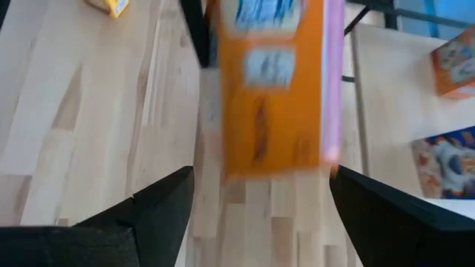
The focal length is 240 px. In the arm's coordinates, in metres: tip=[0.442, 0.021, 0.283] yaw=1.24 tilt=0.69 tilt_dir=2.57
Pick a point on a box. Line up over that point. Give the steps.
Box: at (271, 88)
Going straight down, the gripper lands at: (265, 174)
Offset right in the image ≈ -0.011 m (measured in the arm's xy plane; from this camera angle, the point appears right of the landing spot)
Offset up in the image ≈ 0.017 m
Image right, in the arm's axes = (cos(yaw), sin(yaw)) = (cos(1.24), sin(1.24)) = (0.325, 0.946)
Image up, in the arm's axes = (-sin(yaw), cos(yaw)) = (-0.946, 0.325)
Move = offset right × image right + offset up × image up = -0.011 × (0.325, 0.946) + 0.017 × (-0.946, 0.325) = (-0.020, -0.005) m
Goal = tip + move = (0.442, 0.021) + (-0.020, -0.005) = (0.422, 0.016) m
Distance to move = √((-0.020)² + (-0.005)²) = 0.021 m
Lined up before the move (within 0.02 m)? 0.021 ≥ 0.02, so no
